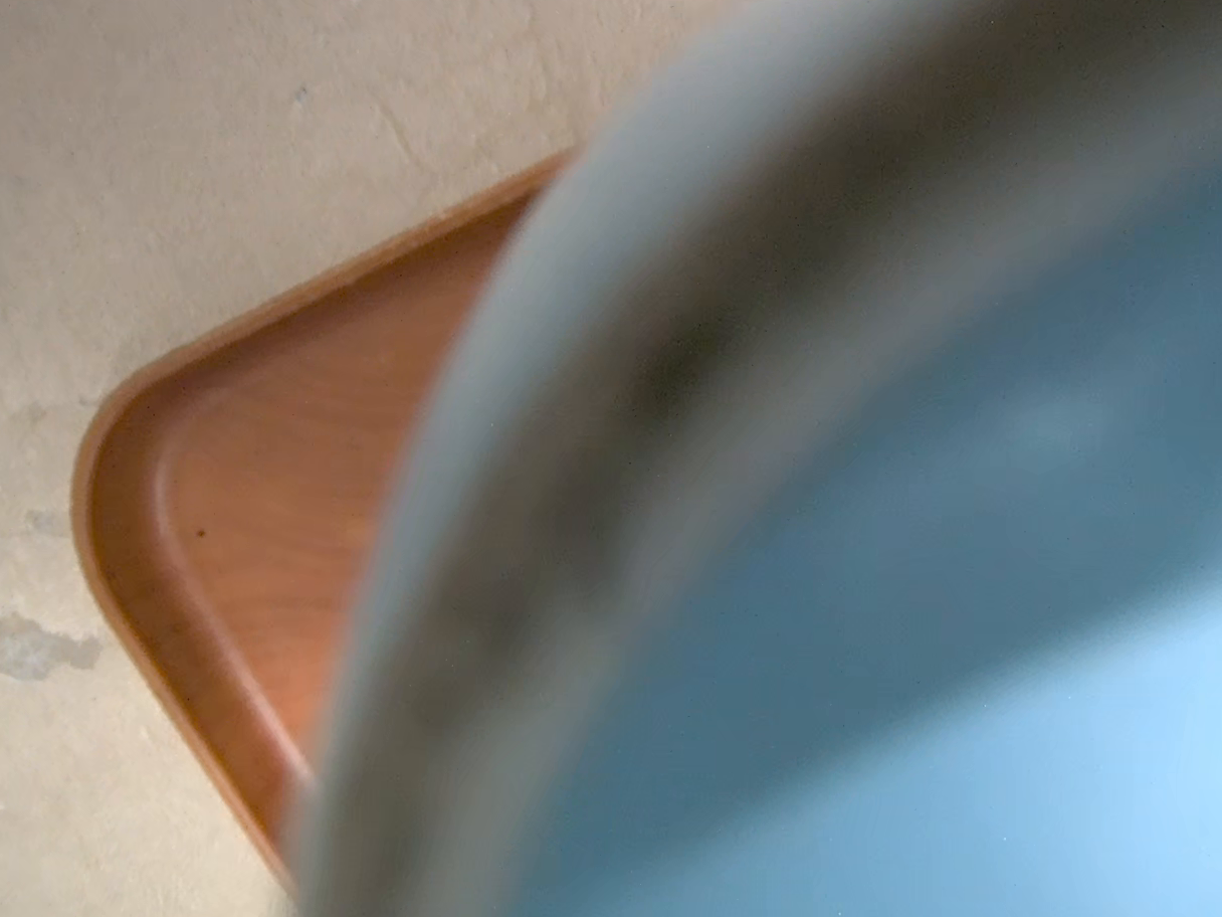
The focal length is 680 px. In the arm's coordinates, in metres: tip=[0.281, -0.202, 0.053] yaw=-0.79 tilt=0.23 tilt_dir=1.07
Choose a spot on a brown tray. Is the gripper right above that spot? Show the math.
Brown tray: pixel (240, 450)
Where the gripper would land: (621, 613)
Gap right in the picture ≈ -0.070 m
Gap up in the picture ≈ 0.033 m
Picture right, in the arm's axes = (cos(yaw), sin(yaw)) = (cos(-0.79), sin(-0.79)) = (0.704, -0.710)
Picture up, in the arm's axes = (-sin(yaw), cos(yaw)) = (0.710, 0.704)
Move = gap right * picture right + gap up * picture up = -0.070 * (0.704, -0.710) + 0.033 * (0.710, 0.704) = (-0.026, 0.073) m
Target = tip + move = (0.281, -0.202) + (-0.026, 0.073) = (0.255, -0.129) m
Length of the move = sqrt((-0.026)^2 + 0.073^2) = 0.077 m
Lined up (within 0.02 m)? 0.077 >= 0.02, so no
